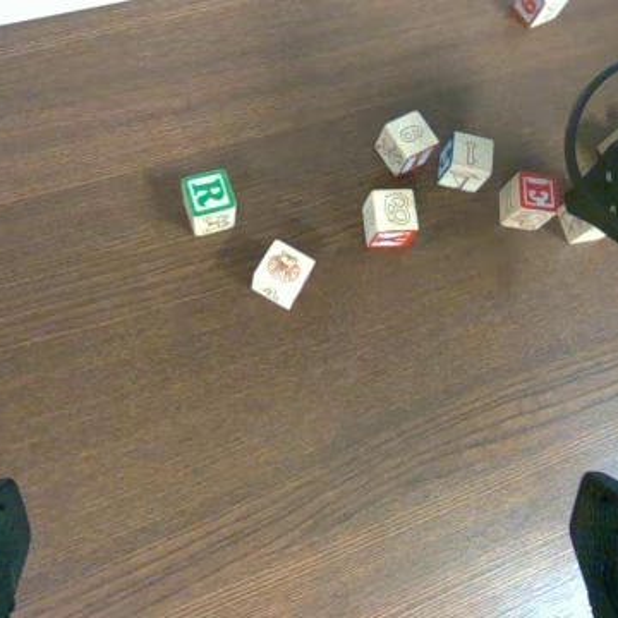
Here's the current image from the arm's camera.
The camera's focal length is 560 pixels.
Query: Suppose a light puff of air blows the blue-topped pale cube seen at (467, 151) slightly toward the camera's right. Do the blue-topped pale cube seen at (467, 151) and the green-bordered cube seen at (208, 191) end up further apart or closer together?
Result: Further apart
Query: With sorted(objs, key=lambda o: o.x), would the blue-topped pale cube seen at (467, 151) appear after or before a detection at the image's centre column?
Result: After
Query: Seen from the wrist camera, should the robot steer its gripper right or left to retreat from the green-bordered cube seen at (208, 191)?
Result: Right
